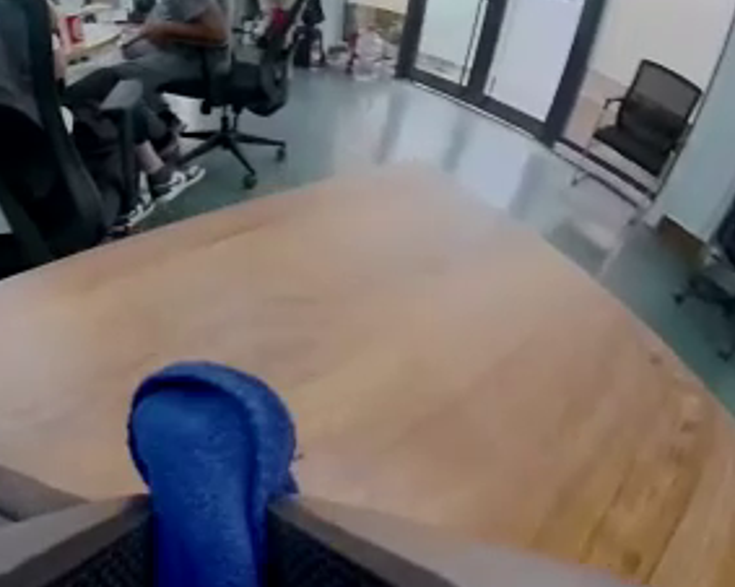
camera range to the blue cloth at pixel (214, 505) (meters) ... 0.081
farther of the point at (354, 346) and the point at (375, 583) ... point at (354, 346)
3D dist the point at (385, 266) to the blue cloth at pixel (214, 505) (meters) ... 0.310
